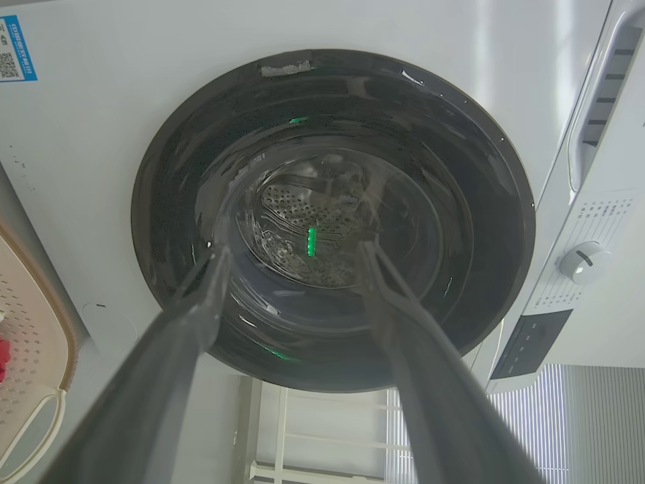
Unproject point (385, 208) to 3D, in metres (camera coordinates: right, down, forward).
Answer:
(0.083, -0.044, 0.443)

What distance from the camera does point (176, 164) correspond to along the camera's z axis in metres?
0.360

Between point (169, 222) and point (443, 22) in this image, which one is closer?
point (443, 22)

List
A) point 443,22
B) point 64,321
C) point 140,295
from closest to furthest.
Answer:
1. point 443,22
2. point 64,321
3. point 140,295

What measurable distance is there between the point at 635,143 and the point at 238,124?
0.445 meters

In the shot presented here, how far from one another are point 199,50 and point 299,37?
105 mm

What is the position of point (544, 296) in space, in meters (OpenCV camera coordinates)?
(0.329, 0.081, 0.507)

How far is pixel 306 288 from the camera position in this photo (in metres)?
0.546

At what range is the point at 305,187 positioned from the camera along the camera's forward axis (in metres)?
0.453

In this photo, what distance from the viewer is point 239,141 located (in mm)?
351

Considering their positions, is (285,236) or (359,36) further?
(285,236)

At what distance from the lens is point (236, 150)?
1.180ft

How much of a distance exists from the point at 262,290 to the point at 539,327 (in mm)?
449

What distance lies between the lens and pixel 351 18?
0.303m

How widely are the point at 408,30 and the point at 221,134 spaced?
8.24 inches

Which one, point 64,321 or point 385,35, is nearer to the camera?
point 385,35

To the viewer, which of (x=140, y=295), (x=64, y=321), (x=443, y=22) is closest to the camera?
(x=443, y=22)

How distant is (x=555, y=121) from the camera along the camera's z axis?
0.359m

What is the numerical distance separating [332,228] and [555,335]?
416mm

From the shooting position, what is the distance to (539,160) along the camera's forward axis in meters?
0.384

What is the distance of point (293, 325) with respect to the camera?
0.534 meters

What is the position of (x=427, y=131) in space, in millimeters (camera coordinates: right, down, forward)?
(102, -108, 326)

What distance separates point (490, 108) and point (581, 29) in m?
0.105
